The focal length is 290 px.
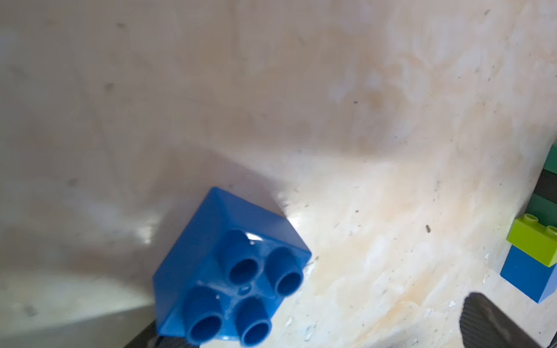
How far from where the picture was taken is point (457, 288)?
20.1cm

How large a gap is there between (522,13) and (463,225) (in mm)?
115

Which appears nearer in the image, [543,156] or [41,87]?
[41,87]

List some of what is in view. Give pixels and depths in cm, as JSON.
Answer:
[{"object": "square blue studded plastic brick", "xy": [232, 272], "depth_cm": 8.0}]

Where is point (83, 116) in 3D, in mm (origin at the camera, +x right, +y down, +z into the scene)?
(-42, -12, 71)

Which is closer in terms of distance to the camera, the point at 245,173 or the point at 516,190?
the point at 245,173

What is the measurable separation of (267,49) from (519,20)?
13.0 cm

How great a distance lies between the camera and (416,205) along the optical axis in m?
0.139

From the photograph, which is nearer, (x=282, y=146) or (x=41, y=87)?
(x=41, y=87)

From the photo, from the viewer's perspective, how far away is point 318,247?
0.120m

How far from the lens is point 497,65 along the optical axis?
0.124m

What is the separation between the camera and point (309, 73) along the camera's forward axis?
8.7 centimetres

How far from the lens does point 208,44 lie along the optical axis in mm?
74

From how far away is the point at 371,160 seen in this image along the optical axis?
0.113 m

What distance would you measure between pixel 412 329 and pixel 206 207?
0.176 meters

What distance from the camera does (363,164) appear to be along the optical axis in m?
0.112

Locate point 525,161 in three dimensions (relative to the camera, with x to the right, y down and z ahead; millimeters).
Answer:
(172, -8, 176)

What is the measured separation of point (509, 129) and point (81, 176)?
0.649 feet
